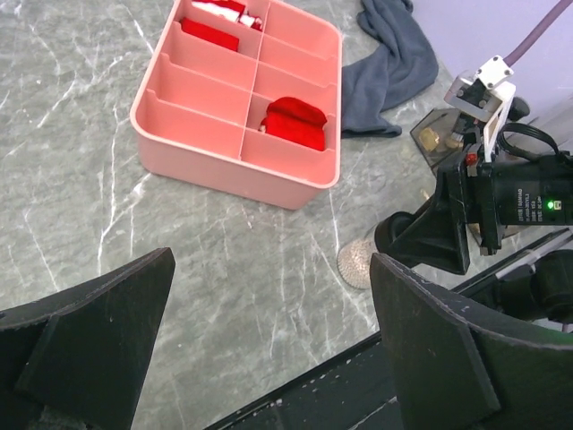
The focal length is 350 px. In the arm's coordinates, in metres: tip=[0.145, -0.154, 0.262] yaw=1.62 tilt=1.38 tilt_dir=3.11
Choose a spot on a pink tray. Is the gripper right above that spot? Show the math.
Pink tray: at (203, 98)
Going straight down, the gripper lands at: (183, 339)
Gap right in the image ≈ -0.022 m (measured parallel to the ground, though from here the point appears right of the landing spot)
Gap up in the image ≈ 0.292 m
Image right, in the arm's axes = (cos(yaw), sin(yaw)) = (cos(1.62), sin(1.62)) = (-0.049, 0.999)
Image up, in the arm's axes = (-sin(yaw), cos(yaw)) = (-0.999, -0.049)
Move = gap right × image right + gap up × image up = -0.022 × (-0.049, 0.999) + 0.292 × (-0.999, -0.049) = (-0.291, -0.036) m
Goal = tip + move = (0.145, -0.154) + (-0.291, -0.036) = (-0.146, -0.190) m
Length of the move = √((-0.291)² + (-0.036)²) = 0.293 m
Lined up (within 0.02 m)? 0.293 ≥ 0.02, so no
